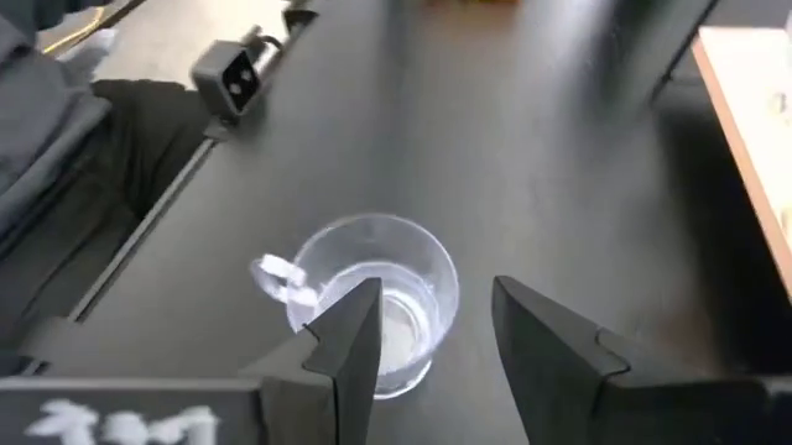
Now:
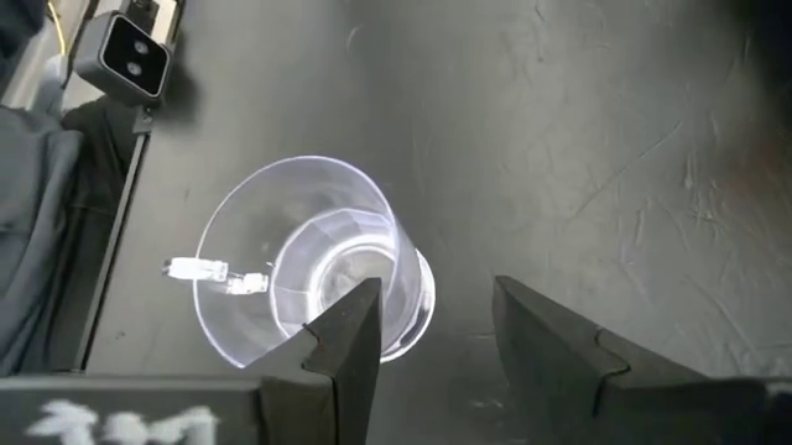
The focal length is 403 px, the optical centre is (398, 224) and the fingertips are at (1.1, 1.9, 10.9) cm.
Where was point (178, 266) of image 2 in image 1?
[269, 262]
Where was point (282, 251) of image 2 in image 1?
[337, 278]
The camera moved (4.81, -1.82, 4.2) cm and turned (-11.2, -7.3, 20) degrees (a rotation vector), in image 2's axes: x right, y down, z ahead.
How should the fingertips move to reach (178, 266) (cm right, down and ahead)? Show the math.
In image 1: (269, 262)
Lens distortion: small
Without the rotation = (269, 262) rotated by (11.2, 7.3, -20) degrees = (330, 216)
Shift in x = 330 − 178 = 152 px
Pixels from centre = 330 − 398 = -68 px
Depth = (focal length × move right − pixels from centre × move ahead) ÷ shift = (403 × 4.81 − (-68) × 4.2) ÷ 152 = (1938.43 − (-285.6)) ÷ 152 = 2224.03 ÷ 152 = 14.6 cm
Right of the camera = (x − centre x) × depth ÷ focal length = (178 − 398) × 14.6 ÷ 403 = -8.0 cm
Down from the camera = (y − centre y) × depth ÷ focal length = (266 − 224) × 14.6 ÷ 403 = 1.5 cm
From the fingertips = (right, down, depth) − fingertips = (-8.0, 1.5, 14.6) − (1.1, 1.9, 10.9) = (-9.1, -0.4, 3.7) cm
Between the fingers? no
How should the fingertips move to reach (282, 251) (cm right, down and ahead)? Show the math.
In image 1: (337, 278)
Lens distortion: small
Without the rotation = (337, 278) rotated by (11.2, 7.3, -20) degrees = (396, 209)
Shift in x = 396 − 282 = 114 px
Pixels from centre = 396 − 398 = -2 px
Depth = (focal length × move right − pixels from centre × move ahead) ÷ shift = (403 × 4.81 − (-2) × 4.2) ÷ 114 = (1938.43 − (-8.4)) ÷ 114 = 1946.83 ÷ 114 = 17.1 cm
Right of the camera = (x − centre x) × depth ÷ focal length = (282 − 398) × 17.1 ÷ 403 = -4.9 cm
Down from the camera = (y − centre y) × depth ÷ focal length = (251 − 224) × 17.1 ÷ 403 = 1.1 cm
From the fingertips = (right, down, depth) − fingertips = (-4.9, 1.1, 17.1) − (1.1, 1.9, 10.9) = (-6.0, -0.8, 6.2) cm
Between the fingers? no
